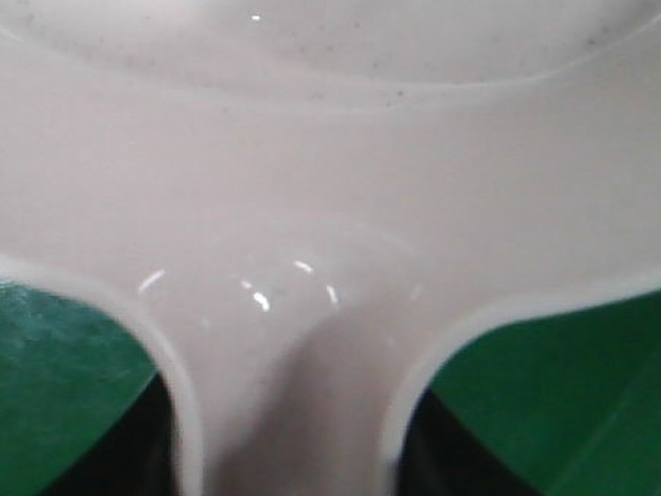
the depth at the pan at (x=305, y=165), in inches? 5.2
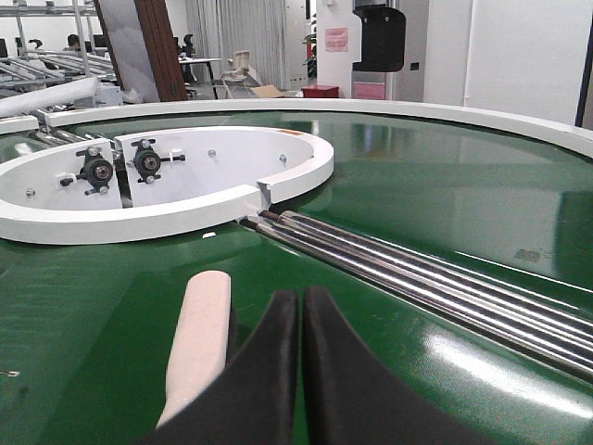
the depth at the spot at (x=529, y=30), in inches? 125.0
